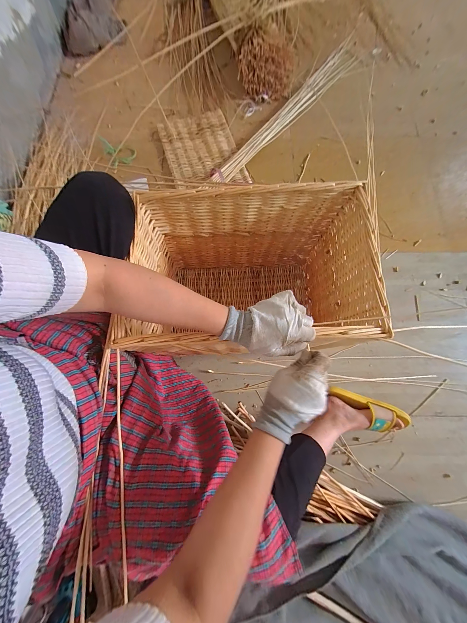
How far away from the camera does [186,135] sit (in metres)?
1.01

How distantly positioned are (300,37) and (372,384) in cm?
177.4

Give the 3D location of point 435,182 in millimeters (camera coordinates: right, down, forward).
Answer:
(872, -557, 922)

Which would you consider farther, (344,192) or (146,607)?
(344,192)

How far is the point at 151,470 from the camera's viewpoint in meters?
0.36

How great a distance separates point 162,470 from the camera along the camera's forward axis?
0.36 metres

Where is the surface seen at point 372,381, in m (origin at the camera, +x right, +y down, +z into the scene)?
(0.479, 0.240, 0.733)

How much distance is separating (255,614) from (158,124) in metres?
1.73

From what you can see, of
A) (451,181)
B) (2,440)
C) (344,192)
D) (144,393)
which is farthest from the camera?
(451,181)

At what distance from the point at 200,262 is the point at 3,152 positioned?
0.88 metres

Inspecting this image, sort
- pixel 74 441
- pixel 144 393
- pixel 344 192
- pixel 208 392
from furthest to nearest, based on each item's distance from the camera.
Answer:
pixel 208 392, pixel 344 192, pixel 144 393, pixel 74 441

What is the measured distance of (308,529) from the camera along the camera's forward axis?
1.796ft

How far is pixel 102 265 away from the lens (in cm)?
28.1

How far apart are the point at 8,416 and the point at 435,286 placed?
1.15 meters

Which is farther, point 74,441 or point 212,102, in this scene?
point 212,102

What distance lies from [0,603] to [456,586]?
3.174 ft

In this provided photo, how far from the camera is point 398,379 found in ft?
2.39

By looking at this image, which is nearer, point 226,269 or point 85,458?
point 85,458

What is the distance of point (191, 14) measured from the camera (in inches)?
50.26

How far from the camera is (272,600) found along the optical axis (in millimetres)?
520

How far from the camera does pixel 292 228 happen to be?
0.61m

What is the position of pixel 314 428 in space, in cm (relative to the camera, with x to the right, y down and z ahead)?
(23.1, 33.4, 60.8)

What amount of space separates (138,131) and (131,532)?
4.747ft
